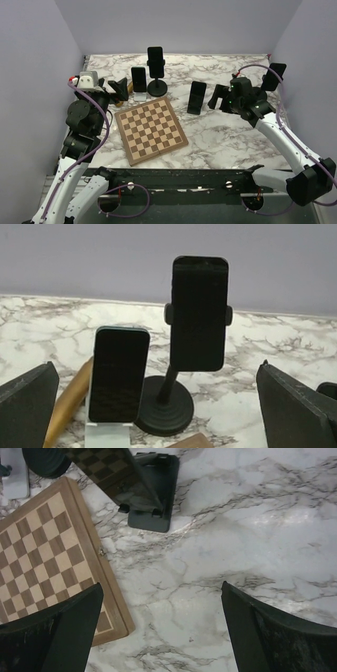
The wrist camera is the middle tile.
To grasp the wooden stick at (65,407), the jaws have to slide left.
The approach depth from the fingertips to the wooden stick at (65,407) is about 162mm.
